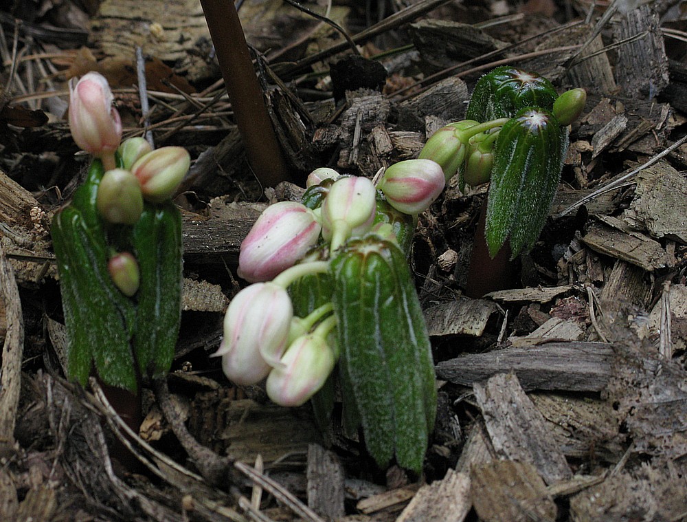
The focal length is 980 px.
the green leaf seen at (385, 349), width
0.017 metres
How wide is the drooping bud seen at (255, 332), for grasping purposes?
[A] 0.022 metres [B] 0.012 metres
B
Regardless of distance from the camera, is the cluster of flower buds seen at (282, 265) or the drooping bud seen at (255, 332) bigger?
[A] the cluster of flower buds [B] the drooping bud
A
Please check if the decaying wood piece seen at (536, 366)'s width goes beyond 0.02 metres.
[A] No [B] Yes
A
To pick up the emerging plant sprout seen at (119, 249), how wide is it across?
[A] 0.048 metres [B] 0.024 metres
B
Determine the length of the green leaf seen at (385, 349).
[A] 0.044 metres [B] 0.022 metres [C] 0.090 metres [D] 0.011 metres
A
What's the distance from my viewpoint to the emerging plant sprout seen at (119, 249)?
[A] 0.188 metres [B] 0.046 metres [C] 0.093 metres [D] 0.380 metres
A
